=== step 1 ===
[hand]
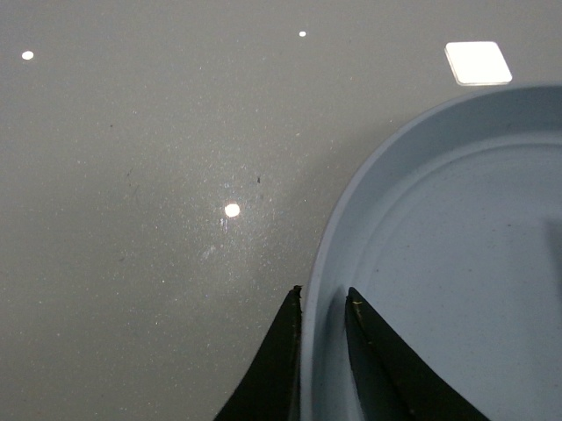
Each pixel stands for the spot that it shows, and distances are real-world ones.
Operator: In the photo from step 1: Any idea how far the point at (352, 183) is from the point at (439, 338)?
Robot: 54 millimetres
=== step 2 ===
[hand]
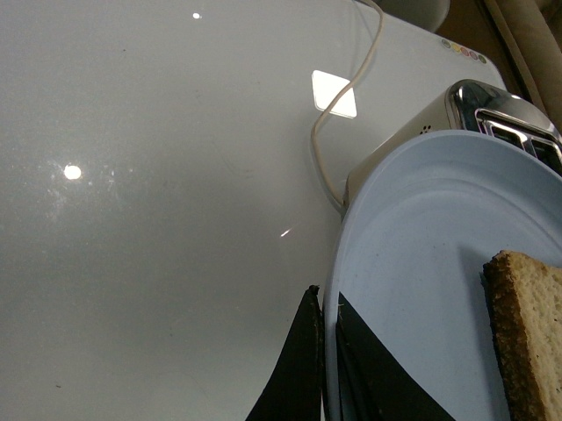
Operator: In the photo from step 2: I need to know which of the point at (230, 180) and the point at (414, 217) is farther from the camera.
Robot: the point at (230, 180)
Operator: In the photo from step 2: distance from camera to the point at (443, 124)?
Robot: 295 millimetres
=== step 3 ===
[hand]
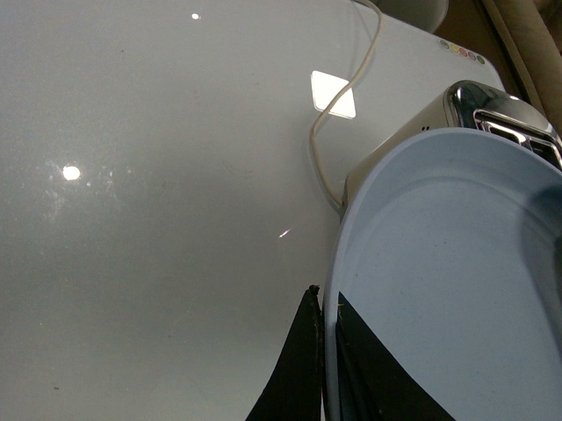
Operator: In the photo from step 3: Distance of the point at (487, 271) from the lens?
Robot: 156 millimetres
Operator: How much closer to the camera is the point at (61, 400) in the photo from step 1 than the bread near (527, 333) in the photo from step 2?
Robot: 31 millimetres
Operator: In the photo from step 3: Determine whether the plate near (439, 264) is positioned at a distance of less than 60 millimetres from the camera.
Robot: no
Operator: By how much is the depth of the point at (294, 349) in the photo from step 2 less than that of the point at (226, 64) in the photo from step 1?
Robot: 92 millimetres
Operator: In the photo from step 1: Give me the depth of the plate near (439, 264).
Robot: 116 millimetres
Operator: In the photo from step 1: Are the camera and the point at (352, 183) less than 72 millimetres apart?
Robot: no
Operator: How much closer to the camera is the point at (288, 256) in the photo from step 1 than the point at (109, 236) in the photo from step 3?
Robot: 183 millimetres
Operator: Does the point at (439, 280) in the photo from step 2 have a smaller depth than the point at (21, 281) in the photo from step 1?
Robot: no
